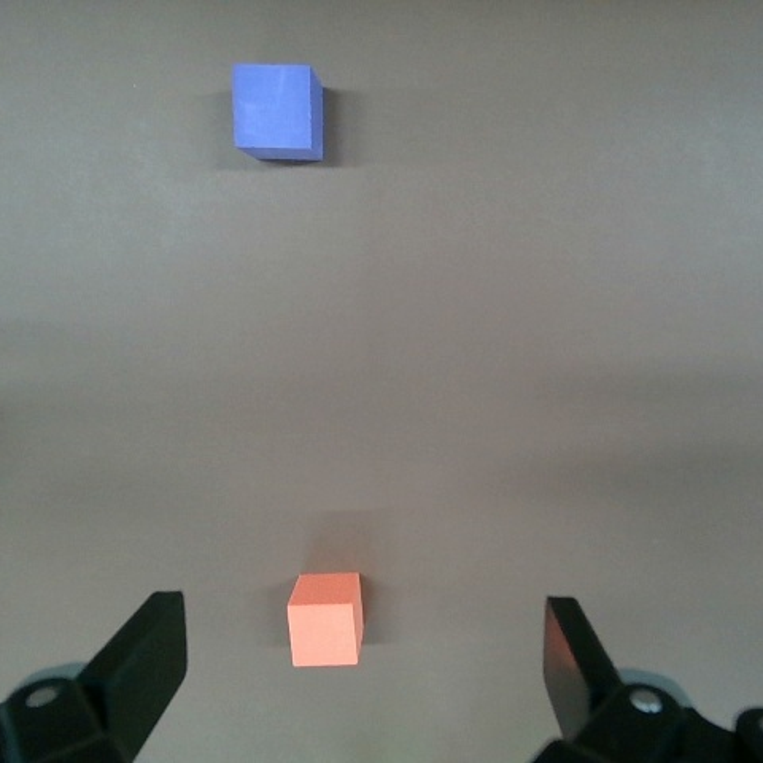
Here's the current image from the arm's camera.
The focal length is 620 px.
* **the blue block left/right of gripper:** left
* **tool-frame up/down offset to the blue block (mm):** up 242
